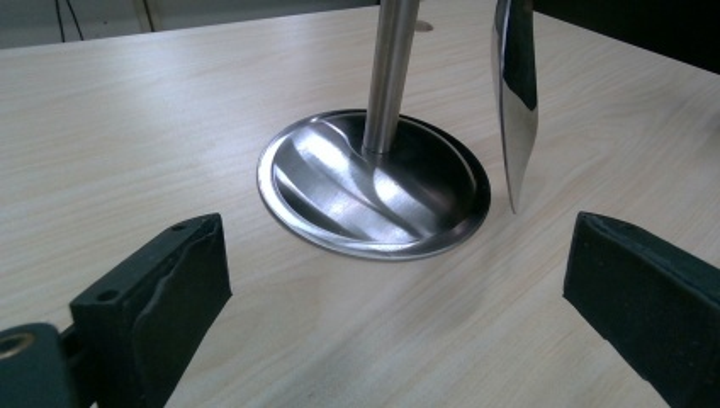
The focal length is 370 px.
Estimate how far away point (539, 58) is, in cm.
42.4
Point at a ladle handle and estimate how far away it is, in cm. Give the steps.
Position in the image: (386, 111)
Endpoints: (371, 74), (405, 78)
Size in the image = √((405 - 371)² + (78 - 74)²) = 34 px
Actual size ≈ 1.8 cm
Distance from the camera = focal length × actual size / size in the image = 370 × 1.8 / 34 = 19.6 cm
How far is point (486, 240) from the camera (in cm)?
20.5
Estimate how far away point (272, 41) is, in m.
0.385
